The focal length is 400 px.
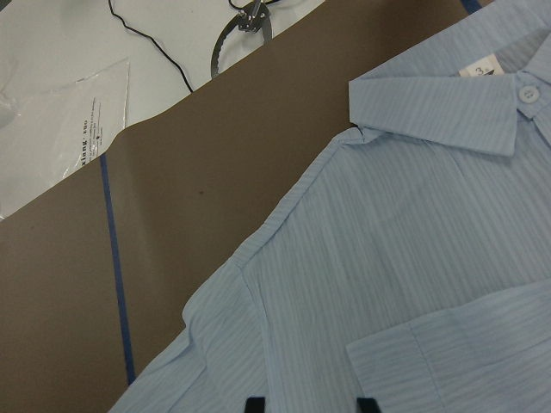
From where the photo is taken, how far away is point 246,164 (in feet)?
1.22

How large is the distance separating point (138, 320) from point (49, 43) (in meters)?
0.70

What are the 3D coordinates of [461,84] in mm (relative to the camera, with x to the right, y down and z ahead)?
(138, -90, 296)

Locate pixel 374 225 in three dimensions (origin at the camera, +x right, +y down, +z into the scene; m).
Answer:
(0.074, 0.016, 0.301)

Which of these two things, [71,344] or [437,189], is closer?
[437,189]

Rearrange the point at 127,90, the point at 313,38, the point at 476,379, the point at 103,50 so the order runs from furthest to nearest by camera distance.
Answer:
the point at 103,50 → the point at 127,90 → the point at 313,38 → the point at 476,379

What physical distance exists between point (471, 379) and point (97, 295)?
14.01 inches

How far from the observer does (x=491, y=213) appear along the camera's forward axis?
26.6 centimetres

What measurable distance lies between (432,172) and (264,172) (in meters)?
0.14

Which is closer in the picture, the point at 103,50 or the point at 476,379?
the point at 476,379

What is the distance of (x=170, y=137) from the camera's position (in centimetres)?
42.8

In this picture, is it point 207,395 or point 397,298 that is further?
point 207,395

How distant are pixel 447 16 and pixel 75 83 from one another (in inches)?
25.92

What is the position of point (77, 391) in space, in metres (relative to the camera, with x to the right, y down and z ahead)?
(-0.202, 0.188, 0.401)

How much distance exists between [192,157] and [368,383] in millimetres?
263

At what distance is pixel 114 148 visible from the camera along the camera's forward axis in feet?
1.53

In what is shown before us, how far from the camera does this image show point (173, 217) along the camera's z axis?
0.40 meters

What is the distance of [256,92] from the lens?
0.39 meters

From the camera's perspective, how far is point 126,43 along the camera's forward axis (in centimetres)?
69.1

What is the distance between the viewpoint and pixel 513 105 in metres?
0.27

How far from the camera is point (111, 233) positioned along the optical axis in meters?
0.43

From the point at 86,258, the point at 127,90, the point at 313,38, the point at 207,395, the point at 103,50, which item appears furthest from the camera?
the point at 103,50

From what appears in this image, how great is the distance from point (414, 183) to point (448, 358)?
0.12 meters
